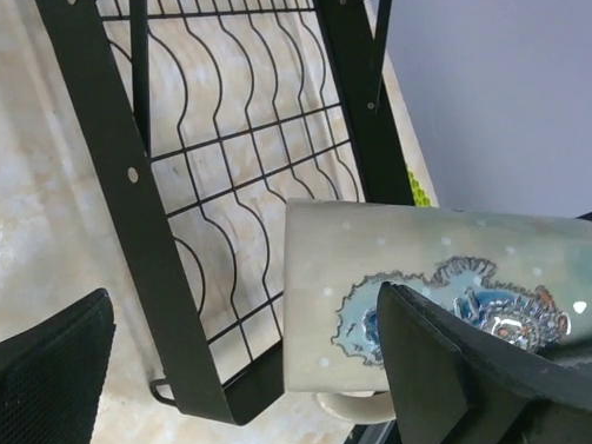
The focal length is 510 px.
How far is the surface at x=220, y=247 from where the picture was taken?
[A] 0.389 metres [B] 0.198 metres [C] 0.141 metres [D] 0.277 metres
[A]

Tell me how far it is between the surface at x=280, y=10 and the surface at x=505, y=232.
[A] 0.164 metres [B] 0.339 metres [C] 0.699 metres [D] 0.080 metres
[B]

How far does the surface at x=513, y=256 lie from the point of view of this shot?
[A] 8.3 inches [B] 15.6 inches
[A]

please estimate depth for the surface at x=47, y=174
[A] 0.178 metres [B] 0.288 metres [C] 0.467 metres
[B]

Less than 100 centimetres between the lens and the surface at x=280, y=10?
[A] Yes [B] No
[A]

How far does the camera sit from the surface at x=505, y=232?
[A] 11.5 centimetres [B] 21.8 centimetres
[B]

